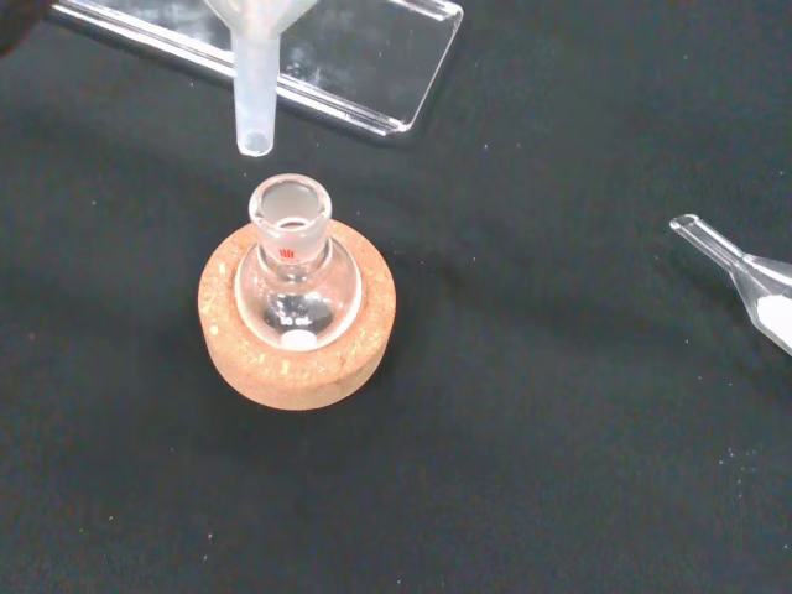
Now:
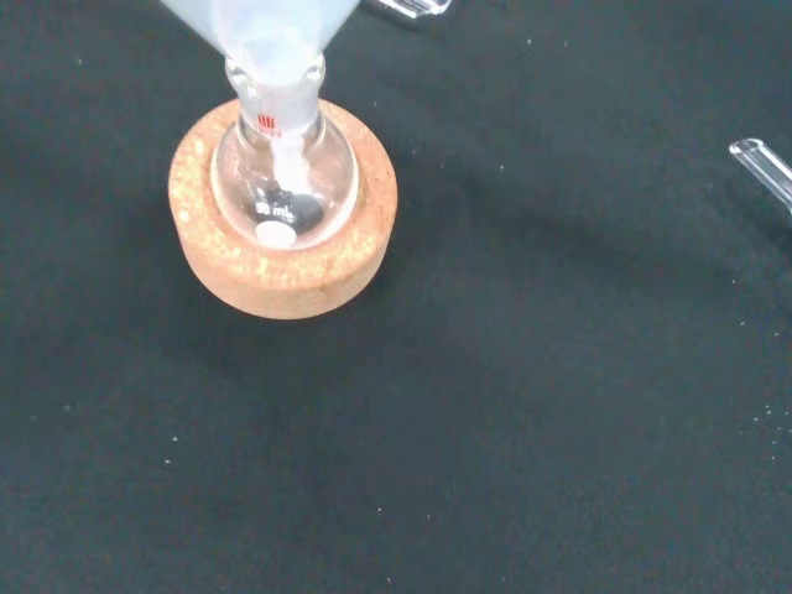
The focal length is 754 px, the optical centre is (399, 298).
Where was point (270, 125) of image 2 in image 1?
[290, 256]
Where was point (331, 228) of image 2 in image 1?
[340, 328]
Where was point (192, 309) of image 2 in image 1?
[219, 412]
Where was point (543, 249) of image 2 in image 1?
[520, 327]
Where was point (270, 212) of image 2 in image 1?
[293, 322]
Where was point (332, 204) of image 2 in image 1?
[340, 307]
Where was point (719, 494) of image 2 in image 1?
[696, 531]
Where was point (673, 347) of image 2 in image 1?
[642, 404]
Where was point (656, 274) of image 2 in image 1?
[619, 340]
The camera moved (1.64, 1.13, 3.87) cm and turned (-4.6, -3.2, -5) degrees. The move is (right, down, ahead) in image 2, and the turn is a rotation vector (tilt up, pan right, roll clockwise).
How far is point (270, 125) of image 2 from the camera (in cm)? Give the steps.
Same point in image 1: (290, 256)
Lens distortion: small
With the camera's turn undone = (290, 256) rotated by (4.6, 3.2, 5) degrees = (339, 188)
Parallax in x = 339 - 270 = 69 px
Pixels from centre = 339 - 399 = -60 px
Depth = (focal length * move right - pixels from centre * move ahead) / parallax = (754 * 1.64 - (-60) * 3.87) / 69 = (1236.56 - (-232.2)) / 69 = 1468.76 / 69 = 21.3 cm
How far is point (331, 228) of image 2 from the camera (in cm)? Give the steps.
Same point in image 1: (340, 328)
Lens distortion: small
With the camera's turn undone = (340, 328) rotated by (4.6, 3.2, 5) degrees = (382, 264)
Parallax in x = 382 - 331 = 51 px
Pixels from centre = 382 - 399 = -17 px
Depth = (focal length * move right - pixels from centre * move ahead) / parallax = (754 * 1.64 - (-17) * 3.87) / 51 = (1236.56 - (-65.79)) / 51 = 1302.35 / 51 = 25.5 cm
